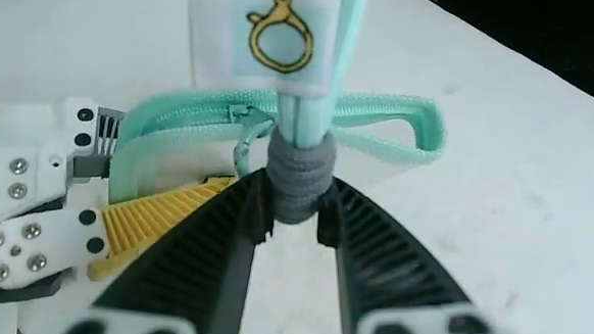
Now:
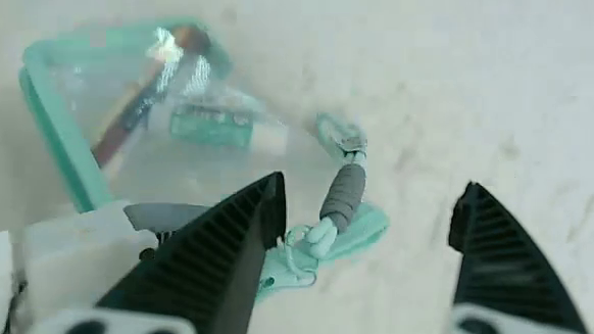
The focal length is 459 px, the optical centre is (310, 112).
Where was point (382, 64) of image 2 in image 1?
[342, 145]
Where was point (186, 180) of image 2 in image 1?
hidden
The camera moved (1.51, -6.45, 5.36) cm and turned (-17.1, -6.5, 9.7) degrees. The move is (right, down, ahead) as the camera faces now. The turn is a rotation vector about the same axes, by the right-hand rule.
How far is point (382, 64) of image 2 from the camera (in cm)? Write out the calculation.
In image 1: (342, 145)
Lens distortion: small
Without the rotation = (342, 145) rotated by (17.1, 6.5, -9.7) degrees = (390, -5)
Parallax in y = -5 - 64 = -69 px
Pixels from centre = -5 - 112 = -117 px
Depth = (focal length · move down - pixels from centre · move ahead) / parallax = (459 · (-6.45) - (-117) · 5.36) / (-69) = (-2960.55 - (-627.12)) / (-69) = -2333.43 / (-69) = 33.8 cm
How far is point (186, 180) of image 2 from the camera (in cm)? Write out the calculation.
In image 1: hidden, so can't triangulate
Estimated depth ≈ 31.4 cm
